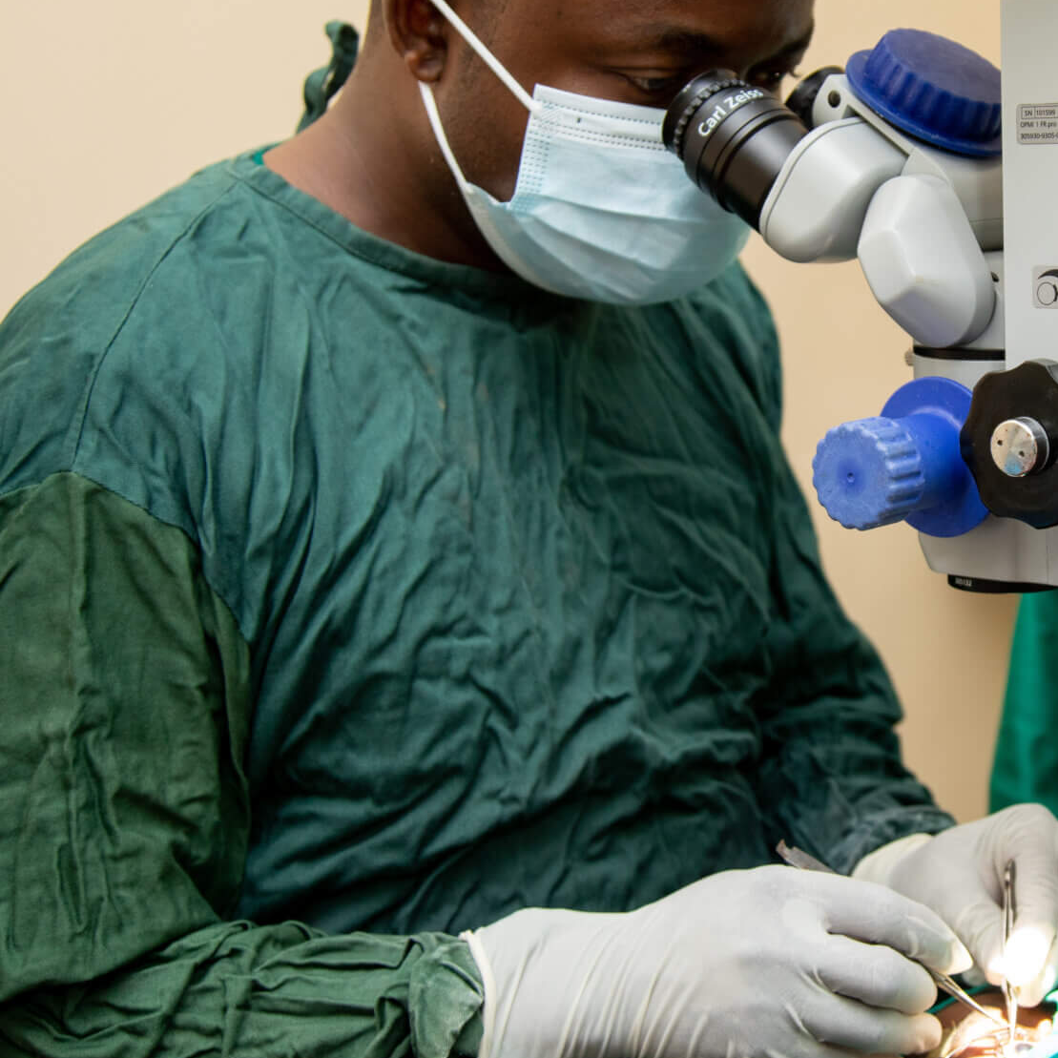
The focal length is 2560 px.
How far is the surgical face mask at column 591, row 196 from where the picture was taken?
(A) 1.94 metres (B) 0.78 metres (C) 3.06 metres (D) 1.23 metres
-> D
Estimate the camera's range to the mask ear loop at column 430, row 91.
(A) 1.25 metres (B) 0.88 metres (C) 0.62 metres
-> A
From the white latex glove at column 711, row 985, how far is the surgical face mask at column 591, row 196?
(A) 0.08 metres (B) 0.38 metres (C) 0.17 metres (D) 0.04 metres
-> B
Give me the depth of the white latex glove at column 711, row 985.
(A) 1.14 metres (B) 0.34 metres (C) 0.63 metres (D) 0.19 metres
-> A
